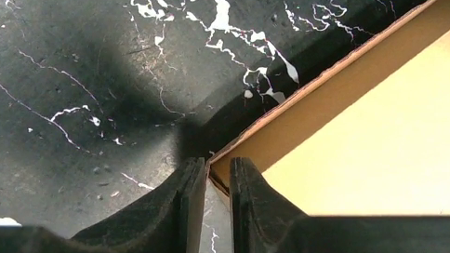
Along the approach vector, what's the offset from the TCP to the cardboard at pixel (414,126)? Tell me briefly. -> Still 3.6 centimetres.
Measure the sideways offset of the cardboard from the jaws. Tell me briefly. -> From here, 10.3 centimetres to the right.
